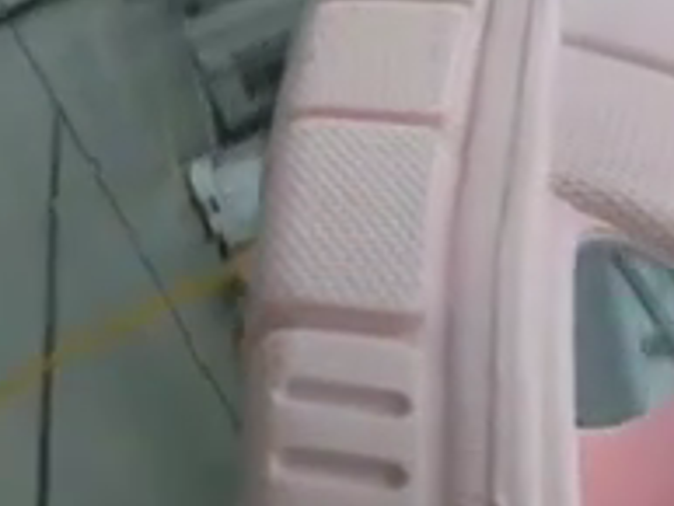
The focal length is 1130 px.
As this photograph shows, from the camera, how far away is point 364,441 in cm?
6.6

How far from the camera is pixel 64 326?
386.6 centimetres

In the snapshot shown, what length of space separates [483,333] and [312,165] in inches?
0.61

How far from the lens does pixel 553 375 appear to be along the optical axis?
0.07 metres

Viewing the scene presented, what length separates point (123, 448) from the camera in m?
4.16

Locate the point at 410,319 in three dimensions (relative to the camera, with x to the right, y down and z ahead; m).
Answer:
(0.004, 0.004, 0.069)

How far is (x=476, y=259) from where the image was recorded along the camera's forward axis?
2.79 inches

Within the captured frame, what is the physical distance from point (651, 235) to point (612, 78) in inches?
0.47

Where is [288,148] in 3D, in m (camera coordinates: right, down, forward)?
(-0.003, -0.007, 0.075)

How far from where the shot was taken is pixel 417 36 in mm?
80

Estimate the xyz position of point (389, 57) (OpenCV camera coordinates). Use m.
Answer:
(0.003, -0.013, 0.078)

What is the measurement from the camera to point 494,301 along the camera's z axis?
0.07 metres

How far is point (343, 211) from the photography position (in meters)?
0.07

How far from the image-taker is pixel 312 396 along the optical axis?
67mm

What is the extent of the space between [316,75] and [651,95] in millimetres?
26
